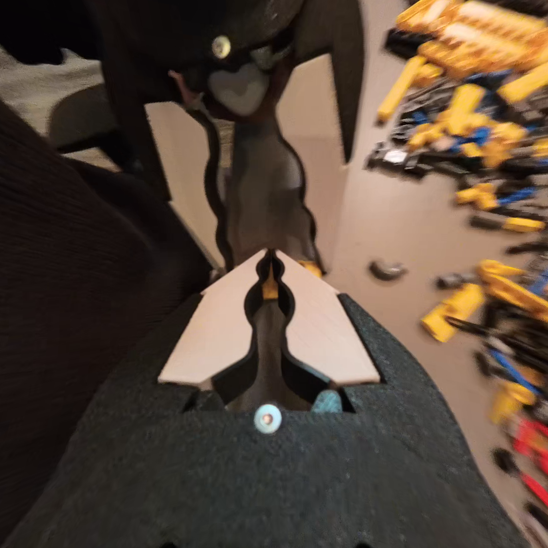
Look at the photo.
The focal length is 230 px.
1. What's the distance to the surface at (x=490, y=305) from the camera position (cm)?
About 12.8 cm.
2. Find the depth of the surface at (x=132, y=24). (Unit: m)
About 0.082 m.
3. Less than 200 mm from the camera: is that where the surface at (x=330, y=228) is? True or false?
True.
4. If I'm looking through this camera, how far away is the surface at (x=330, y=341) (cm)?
About 7.6 cm.
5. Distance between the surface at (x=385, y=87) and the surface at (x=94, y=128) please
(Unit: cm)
About 35.9 cm.
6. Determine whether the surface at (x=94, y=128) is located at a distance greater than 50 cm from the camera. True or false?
False.
